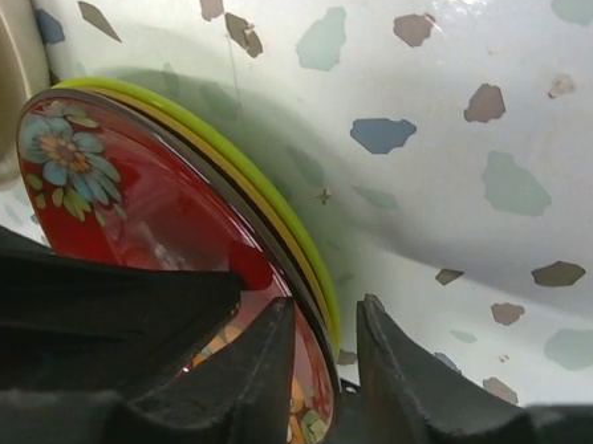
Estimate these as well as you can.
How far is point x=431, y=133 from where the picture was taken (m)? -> 0.13m
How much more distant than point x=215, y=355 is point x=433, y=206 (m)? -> 0.05m
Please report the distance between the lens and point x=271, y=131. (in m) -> 0.16m
